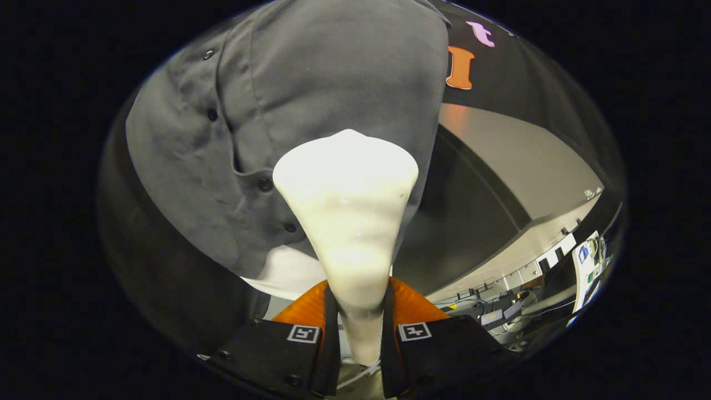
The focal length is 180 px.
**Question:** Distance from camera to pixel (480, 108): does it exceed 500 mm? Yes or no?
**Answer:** Yes.

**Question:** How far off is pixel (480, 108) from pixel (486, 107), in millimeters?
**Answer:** 47 mm.

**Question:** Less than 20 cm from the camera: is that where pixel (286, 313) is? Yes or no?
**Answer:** Yes.

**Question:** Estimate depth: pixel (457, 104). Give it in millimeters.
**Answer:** 697 mm.

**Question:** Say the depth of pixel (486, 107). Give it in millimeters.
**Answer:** 681 mm.

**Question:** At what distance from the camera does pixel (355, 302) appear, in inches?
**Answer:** 4.1 in.

